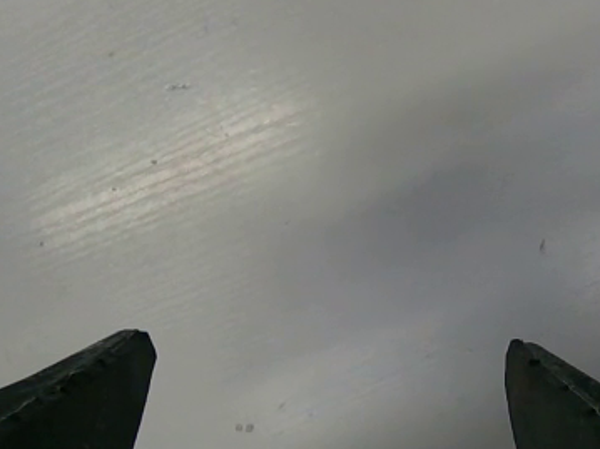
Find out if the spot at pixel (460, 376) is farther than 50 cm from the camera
no
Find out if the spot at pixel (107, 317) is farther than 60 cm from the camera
no
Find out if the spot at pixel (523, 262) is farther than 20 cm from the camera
yes
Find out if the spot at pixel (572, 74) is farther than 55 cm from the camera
no
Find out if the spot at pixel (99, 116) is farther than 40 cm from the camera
no
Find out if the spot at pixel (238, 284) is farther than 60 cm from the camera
no
